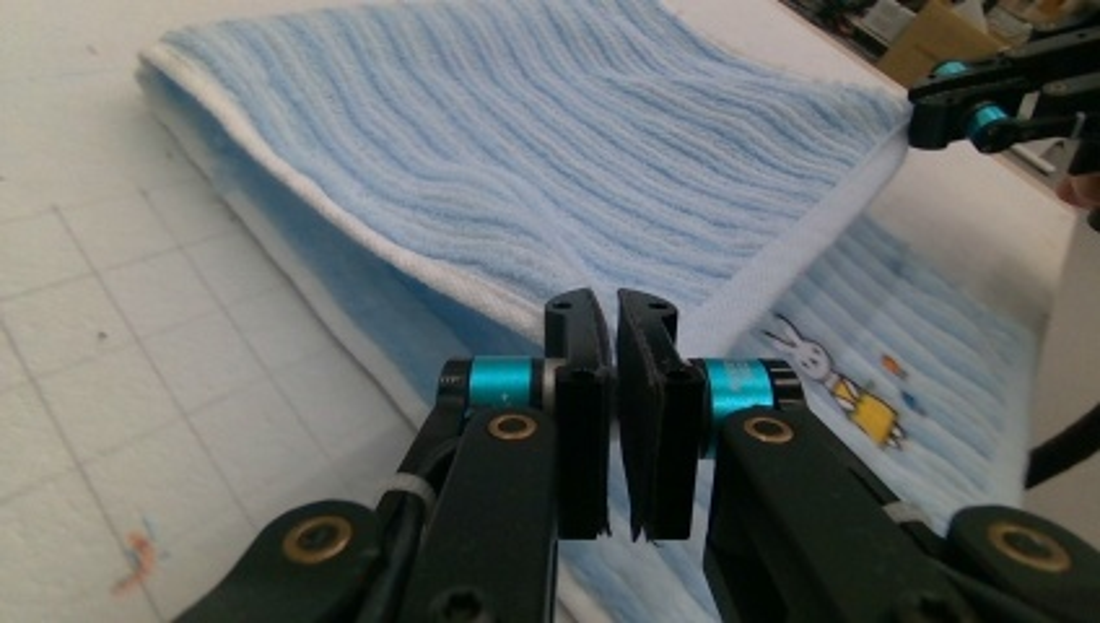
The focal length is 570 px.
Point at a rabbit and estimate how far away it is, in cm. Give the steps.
Position in the image: (867, 411)
Endpoints: (785, 337), (899, 439)
Apparent size = sqrt((899 - 785)**2 + (439 - 337)**2) = 153 px
Physical size ~ 5.3 cm
Distance = focal length * physical size / apparent size = 570 * 5.3 / 153 = 19.7 cm
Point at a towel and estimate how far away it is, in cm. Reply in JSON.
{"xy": [476, 157], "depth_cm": 21.0}
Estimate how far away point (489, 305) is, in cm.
13.3
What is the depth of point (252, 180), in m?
0.168
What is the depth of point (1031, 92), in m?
0.234
